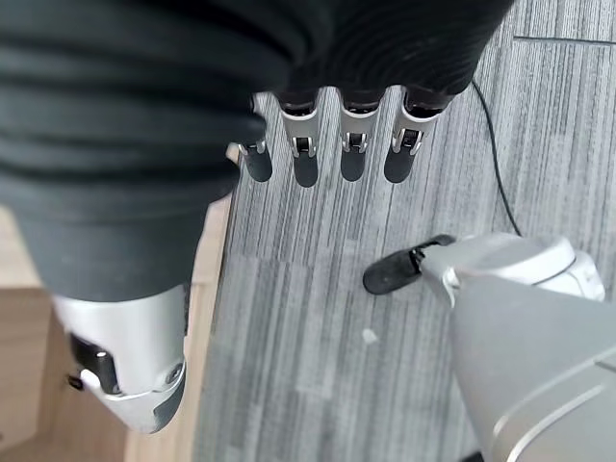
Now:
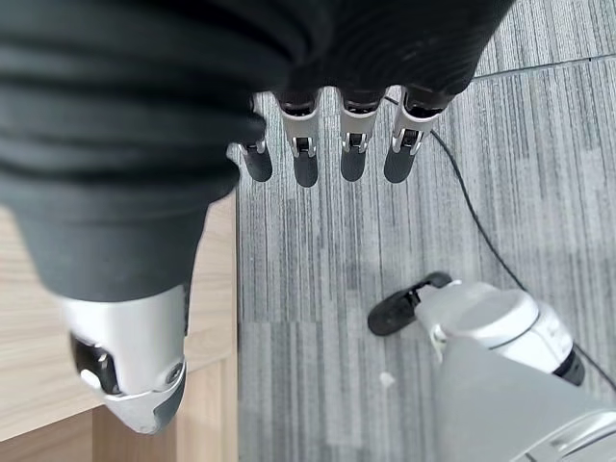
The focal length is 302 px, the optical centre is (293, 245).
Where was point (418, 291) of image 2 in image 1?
[422, 249]
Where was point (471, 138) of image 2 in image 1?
[512, 101]
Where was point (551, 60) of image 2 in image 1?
[610, 38]
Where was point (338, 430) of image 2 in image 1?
[309, 377]
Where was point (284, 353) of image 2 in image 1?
[267, 293]
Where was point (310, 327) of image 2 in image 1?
[300, 271]
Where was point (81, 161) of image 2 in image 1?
on the gripper
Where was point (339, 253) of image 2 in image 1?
[346, 199]
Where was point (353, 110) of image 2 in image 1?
on the gripper
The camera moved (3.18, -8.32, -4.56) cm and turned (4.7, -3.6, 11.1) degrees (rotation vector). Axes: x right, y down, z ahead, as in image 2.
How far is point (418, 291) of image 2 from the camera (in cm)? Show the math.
In image 1: (422, 249)
Lens distortion: small
With the camera's turn undone = (422, 249) rotated by (-4.7, 3.6, -11.1) degrees = (446, 247)
Parallax in y = 247 - 291 = -44 px
Pixels from centre = 247 - 245 = 2 px
Depth = (focal length * move down - pixels from centre * move ahead) / parallax = (302 * (-8.32) - 2 * (-4.56)) / (-44) = (-2512.64 - (-9.12)) / (-44) = -2503.52 / (-44) = 56.9 cm
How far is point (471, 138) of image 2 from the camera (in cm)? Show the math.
In image 1: (512, 101)
Lens distortion: small
With the camera's turn undone = (512, 101) rotated by (-4.7, 3.6, -11.1) degrees = (502, 84)
Parallax in y = 84 - 138 = -54 px
Pixels from centre = 84 - 245 = -161 px
Depth = (focal length * move down - pixels from centre * move ahead) / parallax = (302 * (-8.32) - (-161) * (-4.56)) / (-54) = (-2512.64 - 734.16) / (-54) = -3246.8 / (-54) = 60.1 cm
